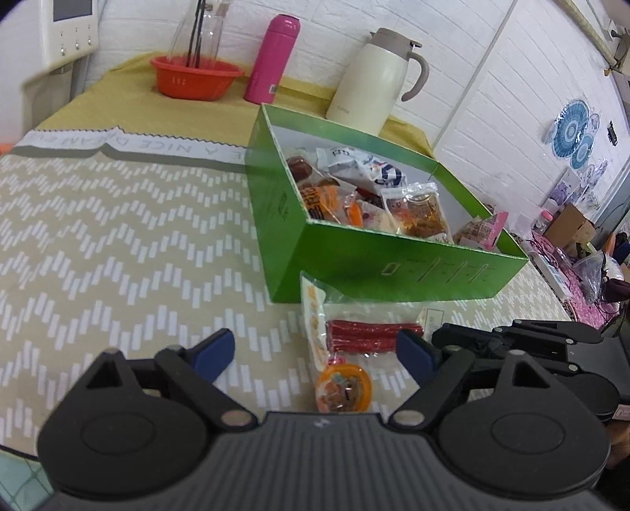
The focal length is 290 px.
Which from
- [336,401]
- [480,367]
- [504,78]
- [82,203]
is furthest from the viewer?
[504,78]

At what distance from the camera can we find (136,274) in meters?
0.16

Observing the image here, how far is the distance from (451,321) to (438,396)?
0.20 metres

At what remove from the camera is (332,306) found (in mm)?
207

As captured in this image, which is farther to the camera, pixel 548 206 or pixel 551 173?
pixel 548 206

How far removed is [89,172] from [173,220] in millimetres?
113

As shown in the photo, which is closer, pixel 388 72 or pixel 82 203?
pixel 82 203

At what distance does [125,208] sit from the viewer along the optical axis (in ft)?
0.62

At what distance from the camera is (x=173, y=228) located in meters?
0.20

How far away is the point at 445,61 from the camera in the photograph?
23.81 inches

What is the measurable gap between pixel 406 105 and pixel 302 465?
82.1 centimetres

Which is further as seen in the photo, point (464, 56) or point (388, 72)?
point (464, 56)

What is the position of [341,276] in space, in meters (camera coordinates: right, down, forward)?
(0.011, 0.009, 0.187)

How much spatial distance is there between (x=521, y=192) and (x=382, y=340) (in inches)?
49.80

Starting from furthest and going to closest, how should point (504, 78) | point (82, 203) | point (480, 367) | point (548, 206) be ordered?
point (548, 206) > point (504, 78) > point (82, 203) > point (480, 367)

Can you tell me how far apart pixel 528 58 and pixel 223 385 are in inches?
44.16

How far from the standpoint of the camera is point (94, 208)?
0.17 meters

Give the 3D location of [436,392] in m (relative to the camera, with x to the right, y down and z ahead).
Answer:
(0.030, 0.036, 0.070)

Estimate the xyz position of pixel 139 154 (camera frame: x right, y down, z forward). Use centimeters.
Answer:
(-19.3, -11.1, 24.6)

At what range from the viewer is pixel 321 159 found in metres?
0.28

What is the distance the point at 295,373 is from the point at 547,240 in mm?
1579

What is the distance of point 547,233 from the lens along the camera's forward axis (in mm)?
1247

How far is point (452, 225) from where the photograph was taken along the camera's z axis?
378mm
